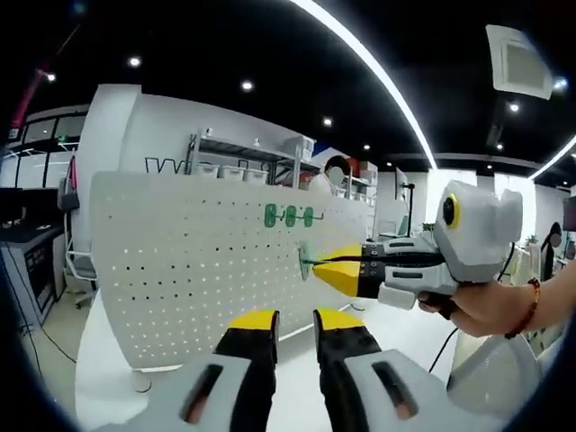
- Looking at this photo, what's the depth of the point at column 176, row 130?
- approx. 2.07 metres
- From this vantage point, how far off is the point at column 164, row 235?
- approx. 0.24 metres
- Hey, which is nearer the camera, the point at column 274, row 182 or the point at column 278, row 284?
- the point at column 278, row 284
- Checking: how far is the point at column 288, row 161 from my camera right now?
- approx. 2.94 metres
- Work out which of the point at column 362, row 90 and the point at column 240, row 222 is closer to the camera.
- the point at column 240, row 222
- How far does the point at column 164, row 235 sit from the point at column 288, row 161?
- approx. 2.87 metres
